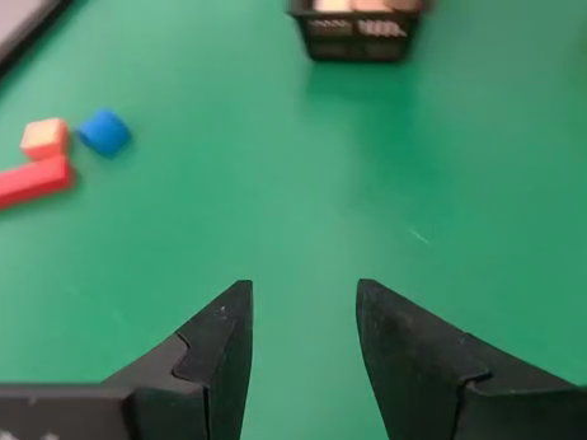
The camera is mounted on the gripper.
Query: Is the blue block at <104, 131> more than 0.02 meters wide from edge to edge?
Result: Yep.
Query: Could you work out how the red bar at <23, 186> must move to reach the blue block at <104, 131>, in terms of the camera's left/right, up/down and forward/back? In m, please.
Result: 0.06 to the right; 0.05 up; 0.02 forward
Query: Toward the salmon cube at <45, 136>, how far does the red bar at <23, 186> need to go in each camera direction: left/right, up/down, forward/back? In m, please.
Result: 0.00 to the right; 0.04 up; 0.03 forward
